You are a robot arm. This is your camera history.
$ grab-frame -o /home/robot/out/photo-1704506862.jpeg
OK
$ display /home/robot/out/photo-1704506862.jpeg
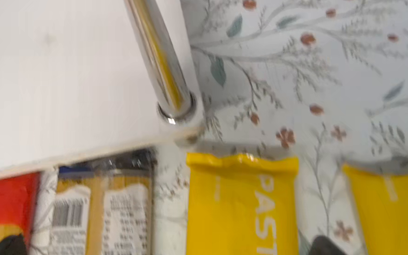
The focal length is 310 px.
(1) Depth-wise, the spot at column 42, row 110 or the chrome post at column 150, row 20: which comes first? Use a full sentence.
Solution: From the camera's viewpoint, the closer of the spot at column 42, row 110 and the chrome post at column 150, row 20 is the chrome post at column 150, row 20.
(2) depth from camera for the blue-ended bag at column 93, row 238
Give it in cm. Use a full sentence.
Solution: The camera depth at the blue-ended bag at column 93, row 238 is 25.7 cm.
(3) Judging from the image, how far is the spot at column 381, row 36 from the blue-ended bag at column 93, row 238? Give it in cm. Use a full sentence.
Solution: Measured point to point, the spot at column 381, row 36 and the blue-ended bag at column 93, row 238 are 32.6 cm apart.
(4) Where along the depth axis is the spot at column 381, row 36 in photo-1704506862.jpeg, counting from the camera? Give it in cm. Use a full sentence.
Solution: The spot at column 381, row 36 in photo-1704506862.jpeg sits 33.1 cm from the camera.
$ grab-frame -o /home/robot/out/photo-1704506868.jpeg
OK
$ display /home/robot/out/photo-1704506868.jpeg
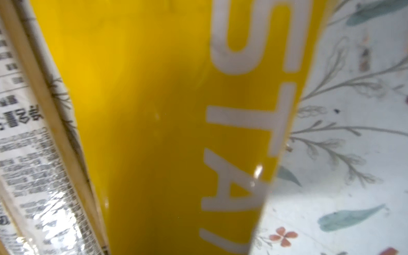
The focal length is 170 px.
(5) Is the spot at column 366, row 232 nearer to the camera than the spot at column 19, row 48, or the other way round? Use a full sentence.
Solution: Of the spot at column 19, row 48 and the spot at column 366, row 232, the one in front from the camera's view is the spot at column 19, row 48.
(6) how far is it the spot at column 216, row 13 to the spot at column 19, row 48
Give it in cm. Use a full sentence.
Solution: Between the spot at column 216, row 13 and the spot at column 19, row 48, the distance is 10.1 cm.
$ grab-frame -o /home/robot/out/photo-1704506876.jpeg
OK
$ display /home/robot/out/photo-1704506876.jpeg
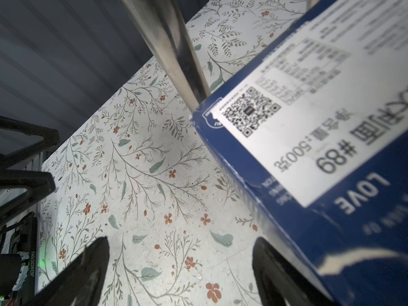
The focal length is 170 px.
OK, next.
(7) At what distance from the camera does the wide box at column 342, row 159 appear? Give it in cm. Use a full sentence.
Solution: The wide box at column 342, row 159 is at a depth of 7.4 cm.
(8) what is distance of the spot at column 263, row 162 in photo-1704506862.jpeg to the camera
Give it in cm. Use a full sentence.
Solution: Looking through the camera, the spot at column 263, row 162 in photo-1704506862.jpeg is about 27.8 cm away.
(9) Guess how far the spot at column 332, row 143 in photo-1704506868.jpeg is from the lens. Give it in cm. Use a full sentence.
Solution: The distance from the camera to the spot at column 332, row 143 in photo-1704506868.jpeg is 9.6 cm.
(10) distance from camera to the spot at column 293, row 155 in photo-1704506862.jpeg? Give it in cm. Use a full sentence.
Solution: The camera depth at the spot at column 293, row 155 in photo-1704506862.jpeg is 29.8 cm.
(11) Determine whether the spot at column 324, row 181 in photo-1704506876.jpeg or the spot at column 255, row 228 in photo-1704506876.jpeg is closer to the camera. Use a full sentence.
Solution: In the depth comparison of the spot at column 324, row 181 in photo-1704506876.jpeg and the spot at column 255, row 228 in photo-1704506876.jpeg, the closer one is the spot at column 324, row 181 in photo-1704506876.jpeg.
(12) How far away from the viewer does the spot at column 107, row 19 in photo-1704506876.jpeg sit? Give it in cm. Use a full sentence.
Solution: The distance from the camera to the spot at column 107, row 19 in photo-1704506876.jpeg is 38.0 cm.
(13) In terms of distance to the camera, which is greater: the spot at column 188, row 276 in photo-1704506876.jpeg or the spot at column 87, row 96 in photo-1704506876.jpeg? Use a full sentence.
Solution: Of the spot at column 188, row 276 in photo-1704506876.jpeg and the spot at column 87, row 96 in photo-1704506876.jpeg, the one with the larger depth is the spot at column 87, row 96 in photo-1704506876.jpeg.
